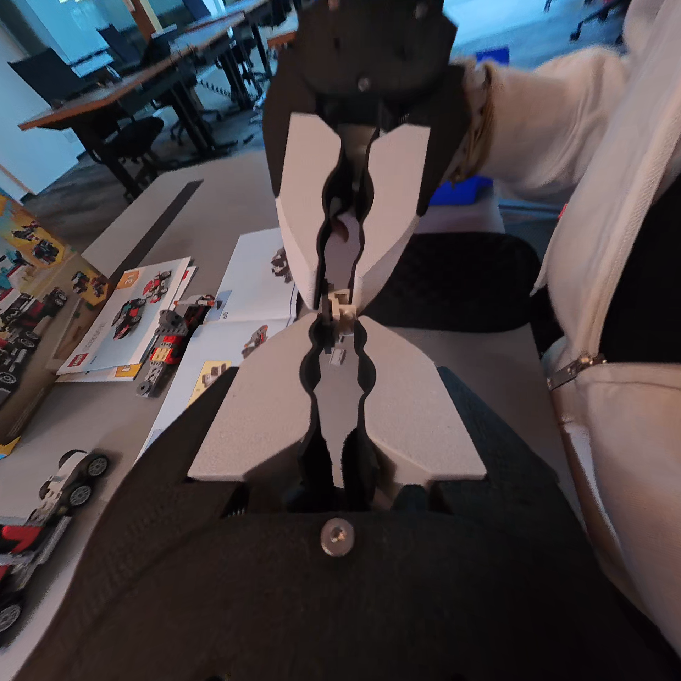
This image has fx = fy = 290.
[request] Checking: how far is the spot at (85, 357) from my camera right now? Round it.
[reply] 0.37 meters
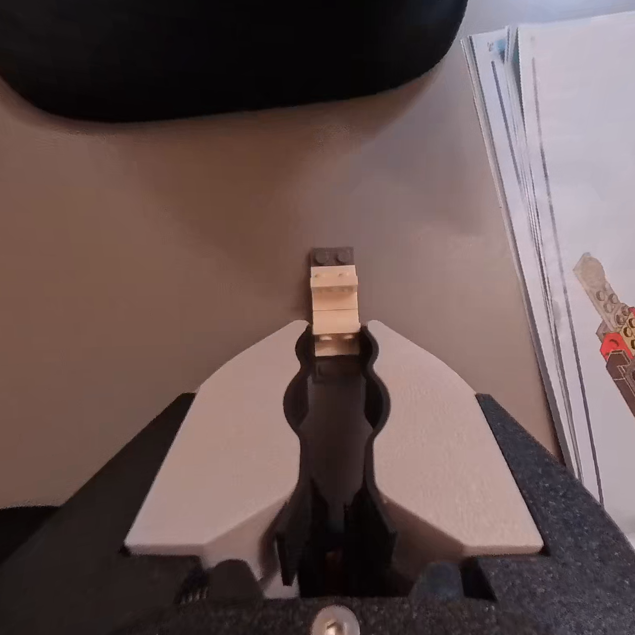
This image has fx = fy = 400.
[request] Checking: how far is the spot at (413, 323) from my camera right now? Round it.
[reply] 0.15 meters
